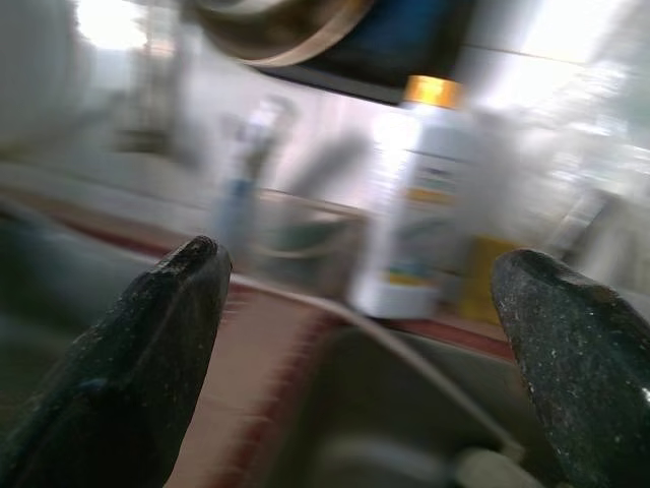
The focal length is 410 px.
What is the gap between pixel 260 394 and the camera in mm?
265

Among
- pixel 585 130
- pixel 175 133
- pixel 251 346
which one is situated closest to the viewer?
pixel 251 346

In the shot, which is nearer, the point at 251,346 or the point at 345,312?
the point at 251,346

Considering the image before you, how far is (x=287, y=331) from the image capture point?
345mm

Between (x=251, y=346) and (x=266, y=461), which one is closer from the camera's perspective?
(x=266, y=461)

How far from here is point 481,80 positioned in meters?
0.421

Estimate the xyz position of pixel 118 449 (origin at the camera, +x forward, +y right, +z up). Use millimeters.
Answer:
(55, -29, -30)

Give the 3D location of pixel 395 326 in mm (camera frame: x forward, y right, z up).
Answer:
(405, 67, -91)

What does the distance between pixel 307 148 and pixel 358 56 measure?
0.121m

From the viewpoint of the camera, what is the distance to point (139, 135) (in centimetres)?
47.6

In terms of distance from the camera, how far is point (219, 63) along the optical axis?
0.476m

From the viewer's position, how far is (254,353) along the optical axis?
0.308 m

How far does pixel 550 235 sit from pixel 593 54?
0.602 ft

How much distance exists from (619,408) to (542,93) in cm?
42.3

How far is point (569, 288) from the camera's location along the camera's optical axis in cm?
7.4

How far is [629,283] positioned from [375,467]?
0.987 ft

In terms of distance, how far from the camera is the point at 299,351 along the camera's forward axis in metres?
0.326

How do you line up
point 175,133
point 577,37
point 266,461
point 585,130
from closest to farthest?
point 266,461, point 585,130, point 577,37, point 175,133

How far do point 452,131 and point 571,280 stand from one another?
30.2 centimetres

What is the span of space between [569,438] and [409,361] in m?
0.335

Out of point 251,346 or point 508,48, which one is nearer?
point 251,346

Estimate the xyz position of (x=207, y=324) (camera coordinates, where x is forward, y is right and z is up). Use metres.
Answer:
(0.085, -0.025, -0.019)

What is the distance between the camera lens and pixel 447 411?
0.405m
